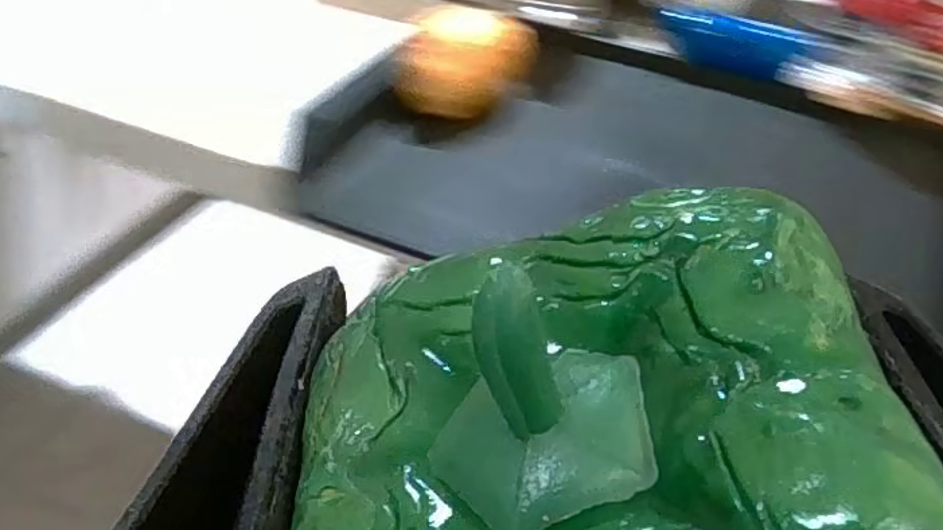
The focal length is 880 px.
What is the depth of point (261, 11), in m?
0.704
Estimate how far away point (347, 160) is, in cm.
53.4
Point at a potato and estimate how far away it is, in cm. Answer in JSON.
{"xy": [462, 58], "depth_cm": 57.4}
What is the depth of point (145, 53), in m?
0.635
